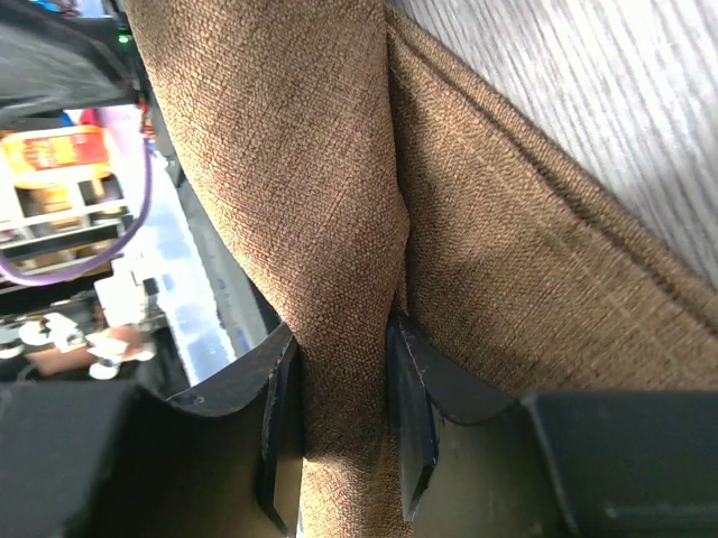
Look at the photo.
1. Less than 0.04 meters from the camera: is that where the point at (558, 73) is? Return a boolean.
false
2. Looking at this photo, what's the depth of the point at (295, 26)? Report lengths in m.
0.098 meters
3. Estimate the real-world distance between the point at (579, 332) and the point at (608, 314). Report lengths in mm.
8 millimeters
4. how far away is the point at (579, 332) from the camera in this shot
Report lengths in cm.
9.3 centimeters
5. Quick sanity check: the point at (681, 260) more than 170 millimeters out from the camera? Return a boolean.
false
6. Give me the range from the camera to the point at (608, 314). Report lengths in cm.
8.7 centimeters
